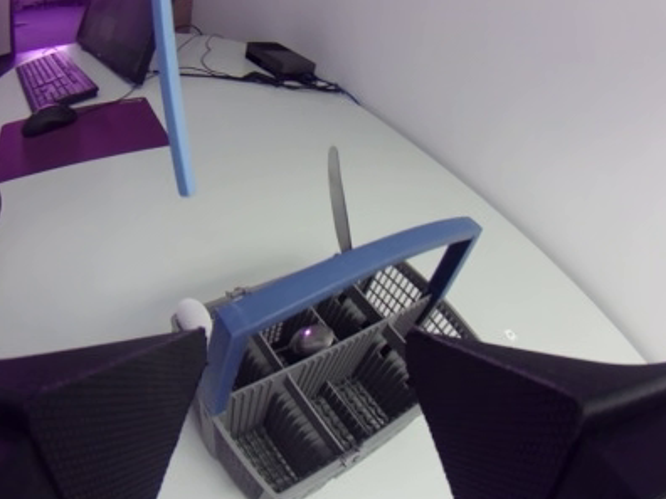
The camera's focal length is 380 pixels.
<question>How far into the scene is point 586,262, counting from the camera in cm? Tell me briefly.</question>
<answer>Around 63.0 cm.</answer>
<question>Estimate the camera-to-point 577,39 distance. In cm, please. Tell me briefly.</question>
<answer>It's roughly 51.4 cm from the lens.</answer>
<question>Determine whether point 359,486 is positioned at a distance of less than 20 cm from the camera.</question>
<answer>No</answer>
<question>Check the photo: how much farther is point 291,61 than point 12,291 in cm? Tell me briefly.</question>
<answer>Approximately 67.3 cm.</answer>
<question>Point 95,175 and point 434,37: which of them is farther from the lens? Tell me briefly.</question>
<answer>Looks like point 434,37.</answer>
